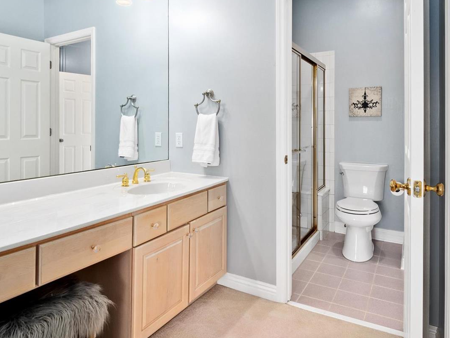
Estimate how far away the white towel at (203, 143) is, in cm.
220.1
